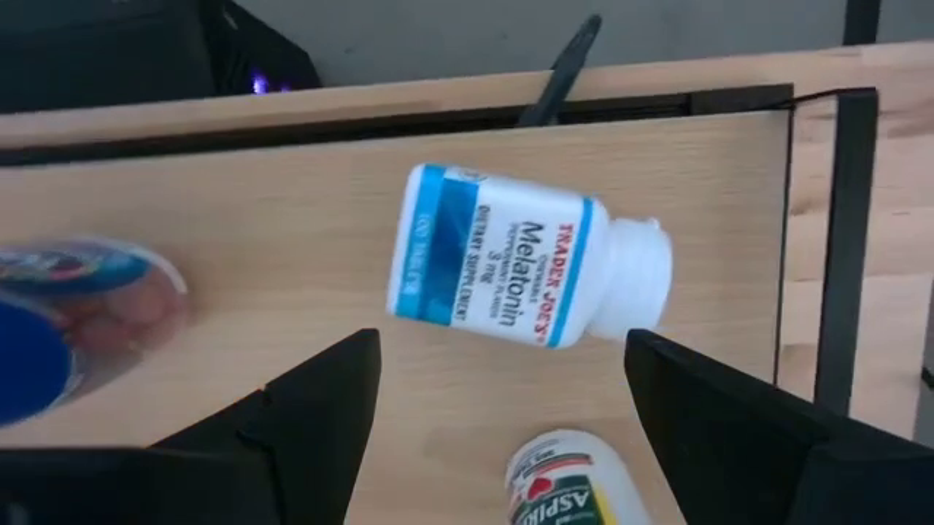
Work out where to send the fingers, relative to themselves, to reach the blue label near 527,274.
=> 0.8 centimeters to the right, 0.4 centimeters up and 3.4 centimeters forward in the gripper frame.
